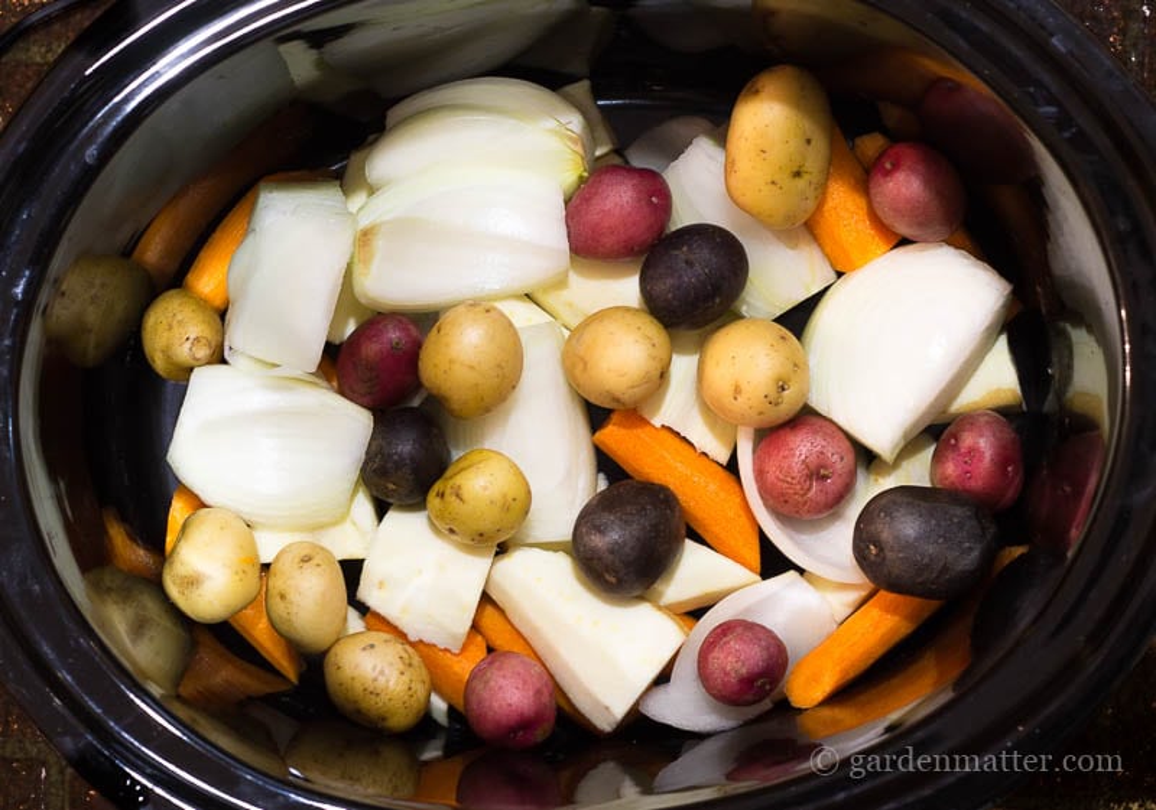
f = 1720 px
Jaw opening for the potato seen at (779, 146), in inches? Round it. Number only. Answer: 1
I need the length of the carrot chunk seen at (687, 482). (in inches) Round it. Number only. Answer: 2
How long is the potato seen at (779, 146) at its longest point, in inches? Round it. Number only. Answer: 2
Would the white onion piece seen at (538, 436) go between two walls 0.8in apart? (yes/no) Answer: no
